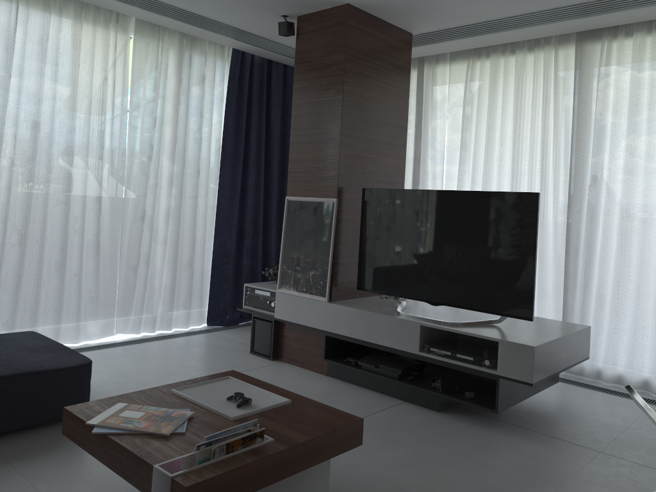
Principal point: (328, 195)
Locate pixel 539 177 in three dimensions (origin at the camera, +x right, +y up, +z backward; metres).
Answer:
(1.68, 0.15, -4.48)

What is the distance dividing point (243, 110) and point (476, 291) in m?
2.95

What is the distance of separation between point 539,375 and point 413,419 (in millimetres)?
724

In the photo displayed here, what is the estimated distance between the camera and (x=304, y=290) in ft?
13.0

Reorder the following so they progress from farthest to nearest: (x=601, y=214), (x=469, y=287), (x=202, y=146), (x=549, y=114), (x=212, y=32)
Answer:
(x=202, y=146)
(x=212, y=32)
(x=549, y=114)
(x=601, y=214)
(x=469, y=287)

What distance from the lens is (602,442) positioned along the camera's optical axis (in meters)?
2.95

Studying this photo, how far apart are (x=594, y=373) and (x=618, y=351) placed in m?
0.25

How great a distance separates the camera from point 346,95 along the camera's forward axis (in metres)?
3.90

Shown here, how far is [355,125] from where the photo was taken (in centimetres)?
398

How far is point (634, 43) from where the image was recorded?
13.1ft

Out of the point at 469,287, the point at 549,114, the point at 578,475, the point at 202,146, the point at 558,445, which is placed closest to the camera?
the point at 578,475

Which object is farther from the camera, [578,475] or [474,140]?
[474,140]

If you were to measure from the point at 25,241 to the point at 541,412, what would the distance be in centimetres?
355

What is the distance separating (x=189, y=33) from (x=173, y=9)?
24.1 inches

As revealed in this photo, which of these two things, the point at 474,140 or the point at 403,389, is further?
the point at 474,140

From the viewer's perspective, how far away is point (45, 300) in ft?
13.5

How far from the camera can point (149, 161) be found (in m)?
4.60

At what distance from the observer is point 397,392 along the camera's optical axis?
3.45m

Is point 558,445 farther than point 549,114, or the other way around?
point 549,114

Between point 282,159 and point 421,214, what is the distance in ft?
8.14

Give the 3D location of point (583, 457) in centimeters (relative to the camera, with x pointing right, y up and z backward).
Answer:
(125, -128, -276)

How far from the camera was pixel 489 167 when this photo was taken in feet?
15.5

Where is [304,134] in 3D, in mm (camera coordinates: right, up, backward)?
(-170, 440, -4102)
